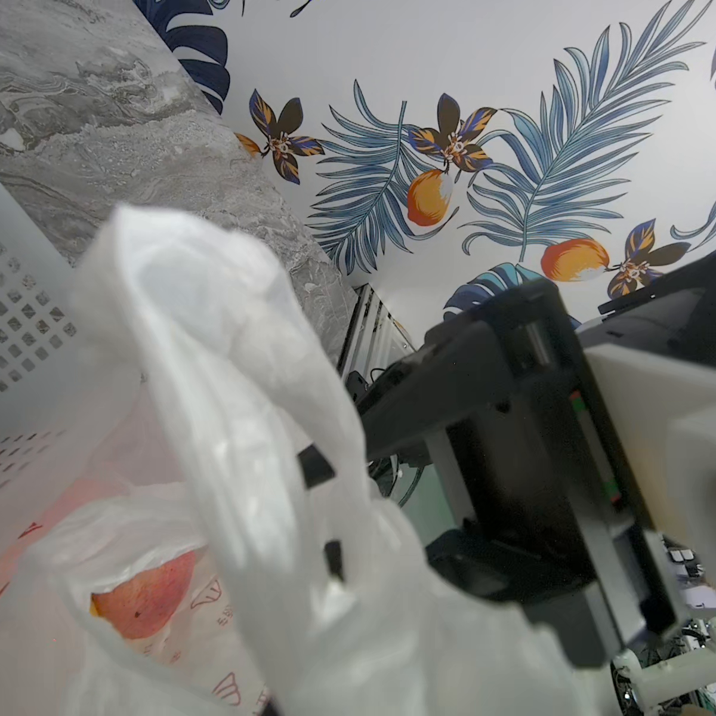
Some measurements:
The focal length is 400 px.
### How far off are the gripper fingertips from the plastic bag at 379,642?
My estimate: 29 mm.

